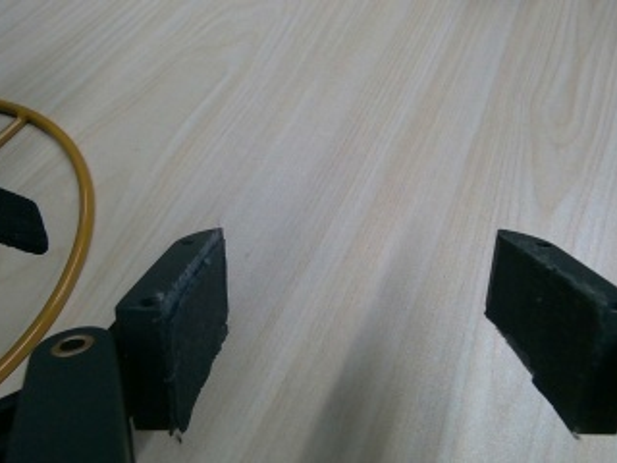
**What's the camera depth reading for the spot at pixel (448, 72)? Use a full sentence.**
From the lens, the spot at pixel (448, 72) is about 0.210 meters away.

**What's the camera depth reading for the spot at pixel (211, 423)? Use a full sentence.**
From the lens, the spot at pixel (211, 423) is about 0.134 meters away.

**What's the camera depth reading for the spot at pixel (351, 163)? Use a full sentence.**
From the lens, the spot at pixel (351, 163) is about 0.183 meters away.

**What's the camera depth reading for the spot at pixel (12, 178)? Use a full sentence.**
From the lens, the spot at pixel (12, 178) is about 0.181 meters away.

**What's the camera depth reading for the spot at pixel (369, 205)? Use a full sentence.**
From the lens, the spot at pixel (369, 205) is about 0.172 meters away.

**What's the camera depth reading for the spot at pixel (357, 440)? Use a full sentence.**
From the lens, the spot at pixel (357, 440) is about 0.131 meters away.

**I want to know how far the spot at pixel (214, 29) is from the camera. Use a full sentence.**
The photo places the spot at pixel (214, 29) at a depth of 0.227 meters.

